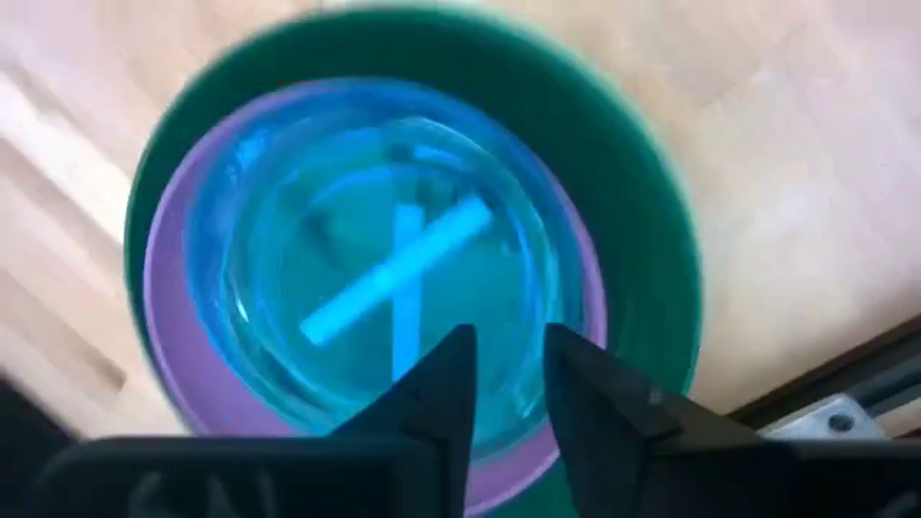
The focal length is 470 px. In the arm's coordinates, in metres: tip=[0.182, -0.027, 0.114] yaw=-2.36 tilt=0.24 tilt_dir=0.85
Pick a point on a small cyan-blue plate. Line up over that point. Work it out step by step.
Small cyan-blue plate: at (389, 274)
Spot straight below the gripper: (539, 242)
Offset right in the picture: about -0.060 m
Offset up in the picture: about -0.018 m
Picture right, in the arm's axes = (cos(yaw), sin(yaw)) = (cos(-2.36), sin(-2.36)) = (-0.710, -0.704)
Picture up, in the arm's axes = (-sin(yaw), cos(yaw)) = (0.704, -0.710)
Move = offset right * picture right + offset up * picture up = -0.060 * (-0.710, -0.704) + (-0.018) * (0.704, -0.710) = (0.030, 0.055) m
Goal = tip + move = (0.182, -0.027) + (0.030, 0.055) = (0.212, 0.028) m
Distance to move = sqrt(0.030^2 + 0.055^2) = 0.063 m
Lined up already (within 0.02 m)? 0.063 >= 0.02, so no
